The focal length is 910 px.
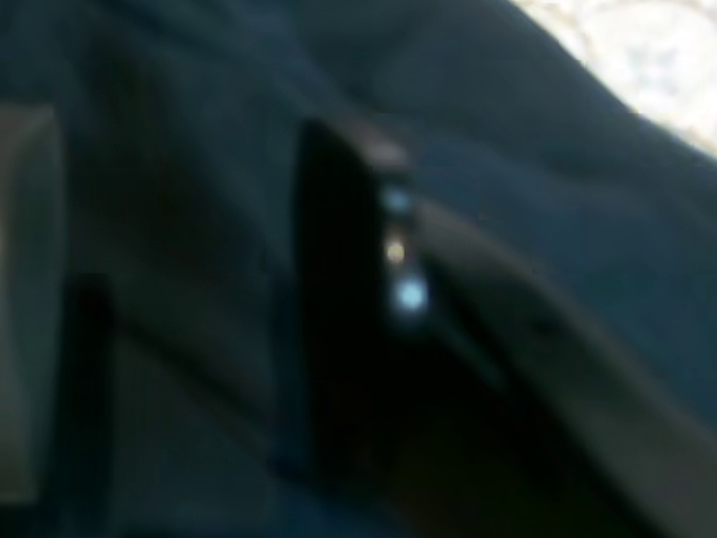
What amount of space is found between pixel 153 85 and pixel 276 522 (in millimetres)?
80

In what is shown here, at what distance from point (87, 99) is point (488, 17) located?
0.266ft

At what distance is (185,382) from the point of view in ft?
0.526

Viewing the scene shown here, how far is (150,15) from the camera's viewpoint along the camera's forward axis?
0.544 feet

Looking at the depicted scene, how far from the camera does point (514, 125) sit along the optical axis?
180 mm

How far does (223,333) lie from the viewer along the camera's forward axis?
16.1cm

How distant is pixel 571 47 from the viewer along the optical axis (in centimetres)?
20.6

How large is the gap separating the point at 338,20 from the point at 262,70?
0.063 feet

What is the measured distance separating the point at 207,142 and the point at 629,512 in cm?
11.2

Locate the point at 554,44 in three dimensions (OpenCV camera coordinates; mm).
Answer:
(39, -47, 201)

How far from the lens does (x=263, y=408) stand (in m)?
0.162

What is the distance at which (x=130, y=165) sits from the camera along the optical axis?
6.38 inches

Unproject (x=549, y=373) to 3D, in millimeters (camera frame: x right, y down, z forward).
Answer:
(14, 8, 77)

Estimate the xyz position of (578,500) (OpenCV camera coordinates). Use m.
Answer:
(0.015, 0.016, 0.070)

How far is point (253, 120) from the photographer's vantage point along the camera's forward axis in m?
0.164

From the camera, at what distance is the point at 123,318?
0.160 m
